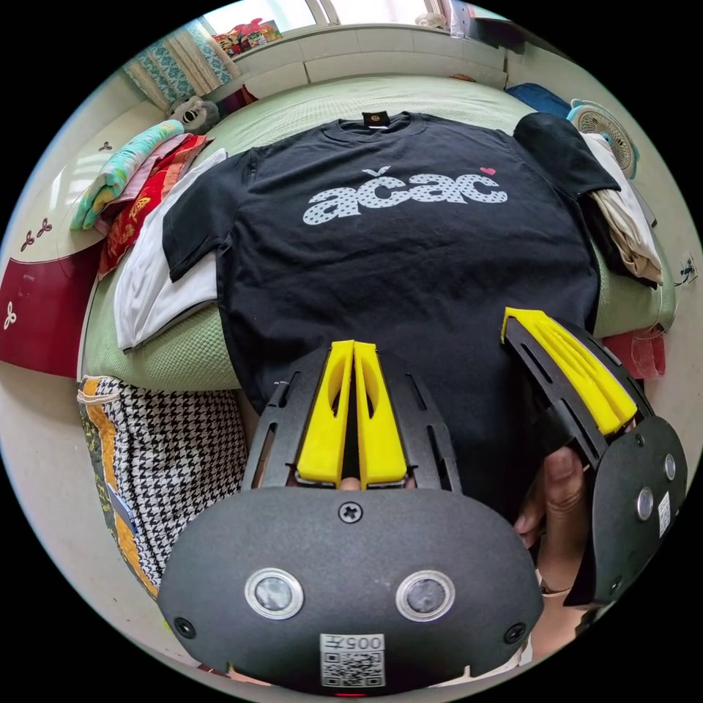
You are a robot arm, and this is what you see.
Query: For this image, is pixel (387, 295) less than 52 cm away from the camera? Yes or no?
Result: Yes
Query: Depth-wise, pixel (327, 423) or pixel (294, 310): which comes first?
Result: Pixel (327, 423)
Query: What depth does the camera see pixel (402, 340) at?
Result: Around 19.6 cm
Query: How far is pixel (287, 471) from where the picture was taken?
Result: Around 6.1 cm
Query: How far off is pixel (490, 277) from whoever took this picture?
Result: Around 19.3 cm
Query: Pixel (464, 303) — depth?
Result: Around 19.4 cm
